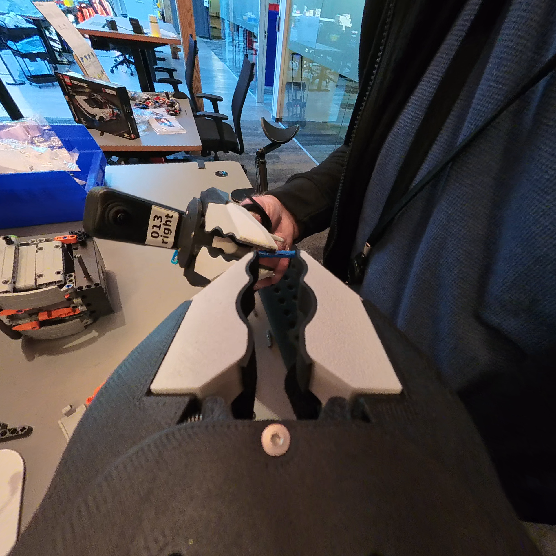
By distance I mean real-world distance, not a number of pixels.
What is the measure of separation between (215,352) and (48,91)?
18.993 feet

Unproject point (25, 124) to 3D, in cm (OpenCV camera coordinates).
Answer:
(-49.3, -30.1, 45.7)

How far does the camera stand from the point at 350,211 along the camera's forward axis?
30.0 cm

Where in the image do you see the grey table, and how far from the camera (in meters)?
(150, 186), 0.559 meters

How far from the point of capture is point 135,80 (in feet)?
13.450

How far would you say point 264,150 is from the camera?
2.090 ft

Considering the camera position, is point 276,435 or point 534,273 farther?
point 534,273

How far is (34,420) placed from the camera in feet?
0.808

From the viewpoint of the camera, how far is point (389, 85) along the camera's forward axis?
220mm

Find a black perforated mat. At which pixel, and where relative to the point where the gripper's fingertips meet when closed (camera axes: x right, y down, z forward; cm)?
(284, 303), offset (1.0, 5.5, 20.4)

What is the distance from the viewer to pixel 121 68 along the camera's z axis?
457.6 centimetres

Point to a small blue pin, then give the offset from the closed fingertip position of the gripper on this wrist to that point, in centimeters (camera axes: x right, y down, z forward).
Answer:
(276, 253), offset (-0.1, 0.0, -0.3)

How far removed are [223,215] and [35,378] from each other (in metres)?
0.305

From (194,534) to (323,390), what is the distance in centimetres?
4.2

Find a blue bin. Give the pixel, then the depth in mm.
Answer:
[45,192], 391 mm

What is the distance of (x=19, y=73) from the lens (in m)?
3.737

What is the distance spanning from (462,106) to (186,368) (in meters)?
0.261

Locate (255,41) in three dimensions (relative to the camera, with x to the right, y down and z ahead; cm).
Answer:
(-40.5, -421.6, 415.9)

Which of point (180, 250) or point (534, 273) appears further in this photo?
point (180, 250)

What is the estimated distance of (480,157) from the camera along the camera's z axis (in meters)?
0.169
